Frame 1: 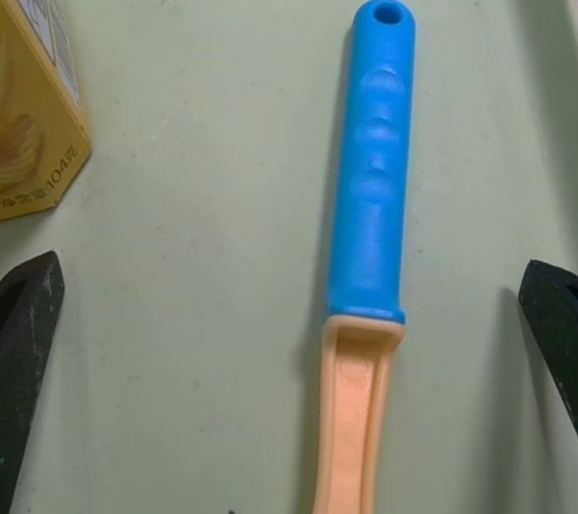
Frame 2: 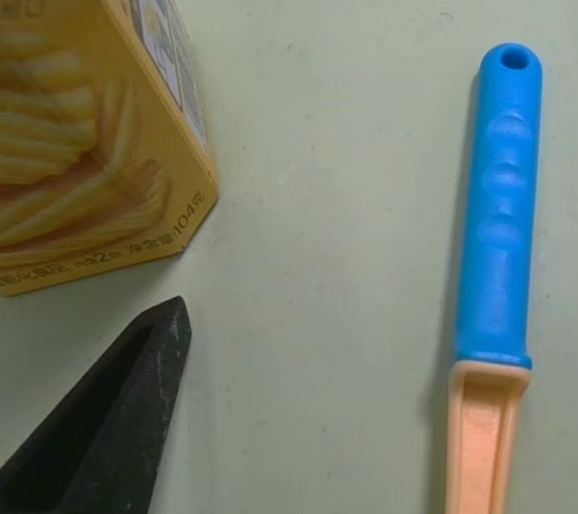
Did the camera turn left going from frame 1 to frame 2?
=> yes
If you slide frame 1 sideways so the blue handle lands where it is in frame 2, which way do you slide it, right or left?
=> right
